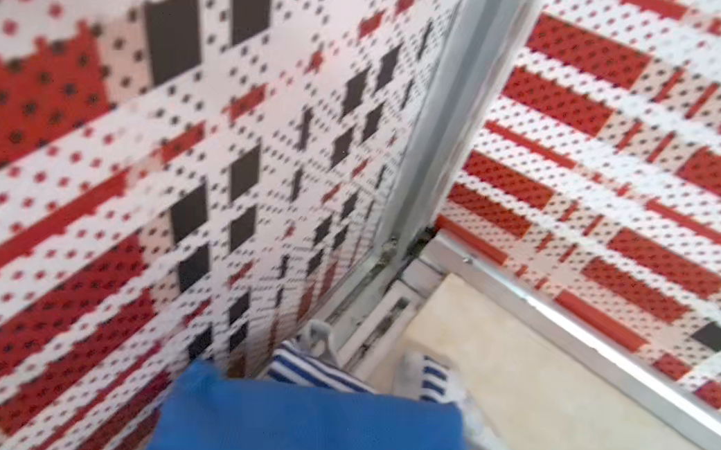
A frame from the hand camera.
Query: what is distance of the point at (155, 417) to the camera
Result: 254 millimeters
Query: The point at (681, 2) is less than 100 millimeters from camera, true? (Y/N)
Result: N
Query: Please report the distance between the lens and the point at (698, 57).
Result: 298 millimeters
